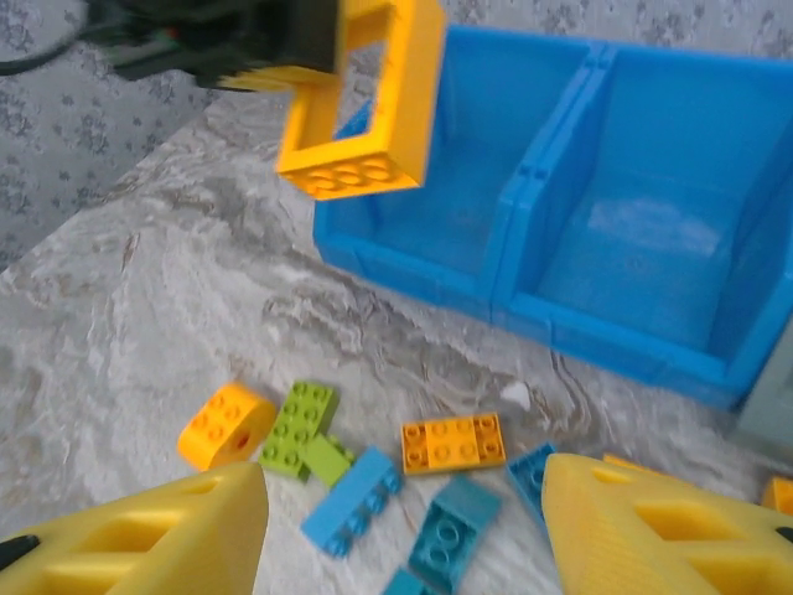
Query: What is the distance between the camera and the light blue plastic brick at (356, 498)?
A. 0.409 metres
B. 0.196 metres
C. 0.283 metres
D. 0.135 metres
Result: C.
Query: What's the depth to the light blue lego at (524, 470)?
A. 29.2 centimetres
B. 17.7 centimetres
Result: A.
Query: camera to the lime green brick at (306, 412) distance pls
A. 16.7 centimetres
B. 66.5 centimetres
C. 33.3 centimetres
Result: C.
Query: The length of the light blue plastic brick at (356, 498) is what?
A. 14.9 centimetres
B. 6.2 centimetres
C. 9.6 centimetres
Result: B.
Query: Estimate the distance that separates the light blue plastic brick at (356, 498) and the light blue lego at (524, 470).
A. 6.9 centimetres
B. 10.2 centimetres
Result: B.
